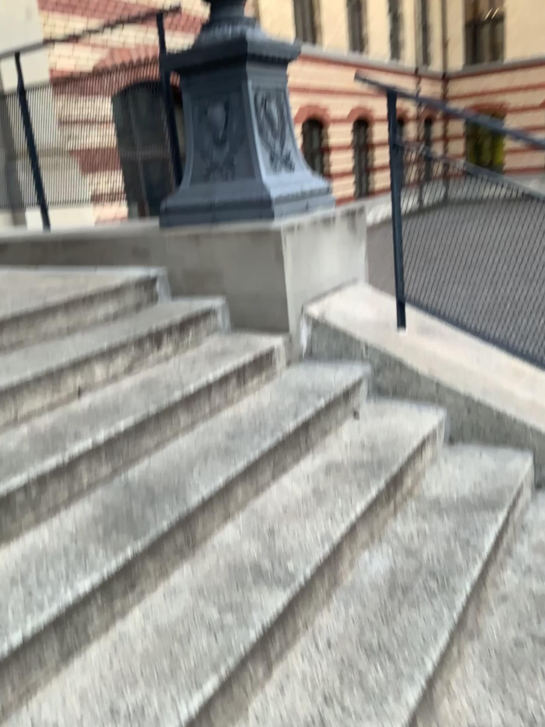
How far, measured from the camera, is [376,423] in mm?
2450

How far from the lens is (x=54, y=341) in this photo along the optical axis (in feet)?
7.54

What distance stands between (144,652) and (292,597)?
1.26 feet

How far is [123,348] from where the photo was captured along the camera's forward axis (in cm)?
242

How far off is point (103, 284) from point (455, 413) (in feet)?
5.04

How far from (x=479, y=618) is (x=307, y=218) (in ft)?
5.62

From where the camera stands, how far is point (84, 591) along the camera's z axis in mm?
1427

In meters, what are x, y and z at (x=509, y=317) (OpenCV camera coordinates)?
(0.96, -0.19, 2.61)

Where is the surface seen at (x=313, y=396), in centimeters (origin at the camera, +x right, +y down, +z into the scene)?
(15, 12, 238)

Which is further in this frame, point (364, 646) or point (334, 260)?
point (334, 260)

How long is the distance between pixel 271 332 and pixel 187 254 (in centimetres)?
54

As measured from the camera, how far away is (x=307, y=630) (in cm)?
161

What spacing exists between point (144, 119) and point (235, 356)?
160 centimetres

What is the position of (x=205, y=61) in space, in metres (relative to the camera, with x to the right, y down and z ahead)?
(-0.30, -1.33, 2.80)

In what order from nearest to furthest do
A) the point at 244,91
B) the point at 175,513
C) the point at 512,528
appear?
the point at 175,513 < the point at 512,528 < the point at 244,91

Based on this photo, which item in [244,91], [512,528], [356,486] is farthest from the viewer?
[244,91]

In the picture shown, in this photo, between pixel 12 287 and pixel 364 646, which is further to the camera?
pixel 12 287

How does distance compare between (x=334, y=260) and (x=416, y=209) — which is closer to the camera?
(x=416, y=209)

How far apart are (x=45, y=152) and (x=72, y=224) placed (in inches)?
17.9

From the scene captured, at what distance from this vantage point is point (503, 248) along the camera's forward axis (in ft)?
8.28

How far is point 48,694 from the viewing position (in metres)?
1.30

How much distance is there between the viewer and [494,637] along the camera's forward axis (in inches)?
69.6

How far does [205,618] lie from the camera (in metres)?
1.50
